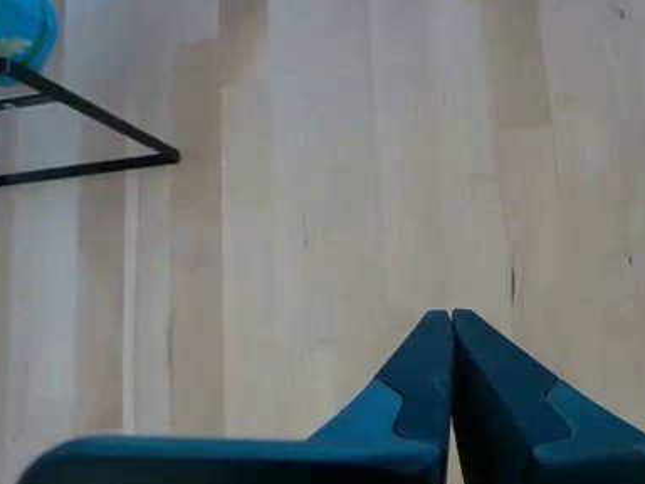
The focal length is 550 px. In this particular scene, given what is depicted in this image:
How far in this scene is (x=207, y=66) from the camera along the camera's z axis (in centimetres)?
51.2

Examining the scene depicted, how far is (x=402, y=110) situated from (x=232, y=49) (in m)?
0.17

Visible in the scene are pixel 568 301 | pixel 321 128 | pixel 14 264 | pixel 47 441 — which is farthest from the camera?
pixel 14 264

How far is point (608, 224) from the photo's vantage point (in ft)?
1.26

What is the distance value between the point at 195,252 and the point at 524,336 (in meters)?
0.28

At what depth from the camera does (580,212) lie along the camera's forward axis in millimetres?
393

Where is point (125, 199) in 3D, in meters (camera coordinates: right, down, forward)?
(-0.175, -0.039, 0.517)

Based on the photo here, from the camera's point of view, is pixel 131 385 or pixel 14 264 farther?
pixel 14 264

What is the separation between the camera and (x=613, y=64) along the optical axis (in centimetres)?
40.1

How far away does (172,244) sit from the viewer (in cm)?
49.5

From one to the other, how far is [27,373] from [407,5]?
0.47m

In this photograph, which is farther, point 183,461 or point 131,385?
point 131,385

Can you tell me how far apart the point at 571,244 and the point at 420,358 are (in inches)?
14.09

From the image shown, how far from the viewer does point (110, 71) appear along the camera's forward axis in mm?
543

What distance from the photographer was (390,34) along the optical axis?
18.20 inches

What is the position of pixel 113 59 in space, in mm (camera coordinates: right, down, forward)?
(-196, -173, 544)

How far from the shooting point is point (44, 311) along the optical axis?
0.52 meters

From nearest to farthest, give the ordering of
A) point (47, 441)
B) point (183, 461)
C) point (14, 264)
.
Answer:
point (183, 461) → point (47, 441) → point (14, 264)

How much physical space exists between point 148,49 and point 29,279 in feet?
0.78

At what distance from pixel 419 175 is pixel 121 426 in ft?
1.07

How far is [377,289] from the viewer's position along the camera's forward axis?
0.43m

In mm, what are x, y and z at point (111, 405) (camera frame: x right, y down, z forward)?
(-177, 139, 489)

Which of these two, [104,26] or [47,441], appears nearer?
[47,441]
